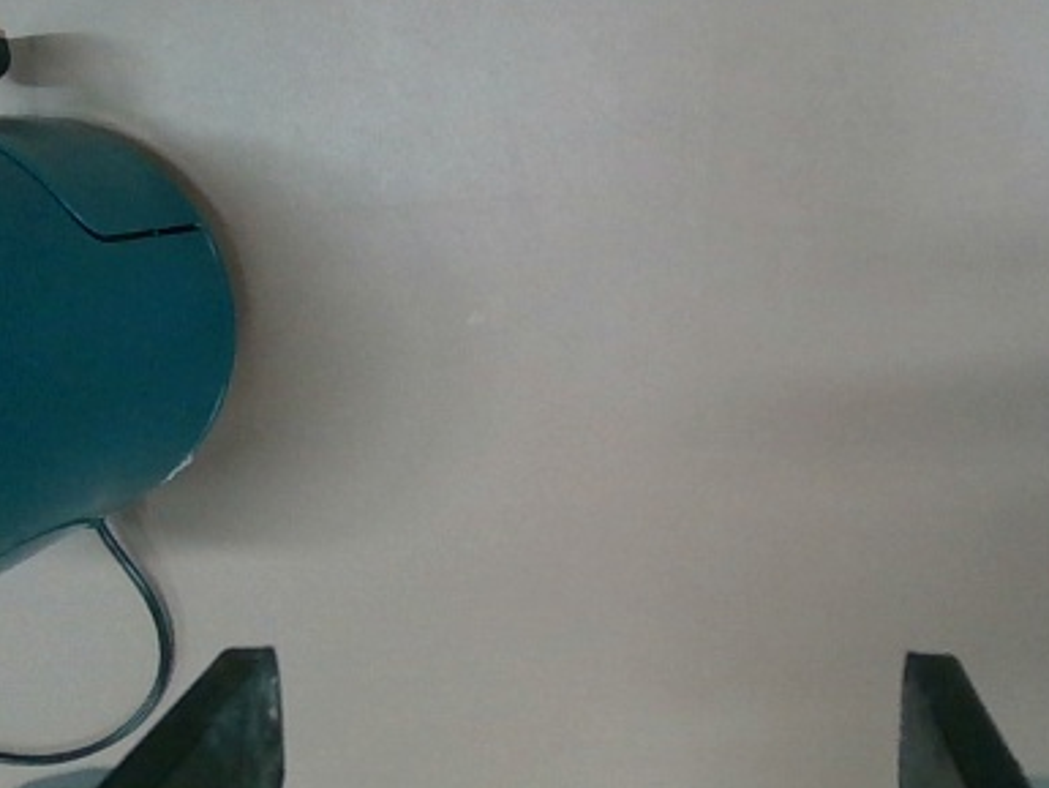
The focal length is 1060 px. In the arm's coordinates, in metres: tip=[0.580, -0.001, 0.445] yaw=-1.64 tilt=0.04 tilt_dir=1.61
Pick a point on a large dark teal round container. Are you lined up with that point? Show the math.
Large dark teal round container: at (9, 323)
Where the gripper would land: (668, 359)
Gap right in the image ≈ -0.254 m
Gap up in the image ≈ 0.043 m
Image right, in the arm's axes = (cos(yaw), sin(yaw)) = (cos(-1.64), sin(-1.64)) = (-0.069, -0.998)
Image up, in the arm's axes = (-sin(yaw), cos(yaw)) = (0.998, -0.069)
Move = gap right · image right + gap up · image up = -0.254 · (-0.069, -0.998) + 0.043 · (0.998, -0.069) = (0.060, 0.251) m
Target = tip + move = (0.580, -0.001) + (0.060, 0.251) = (0.640, 0.250) m
Length of the move = √(0.060² + 0.251²) = 0.258 m
Lined up (within 0.02 m)? 0.258 ≥ 0.02, so no
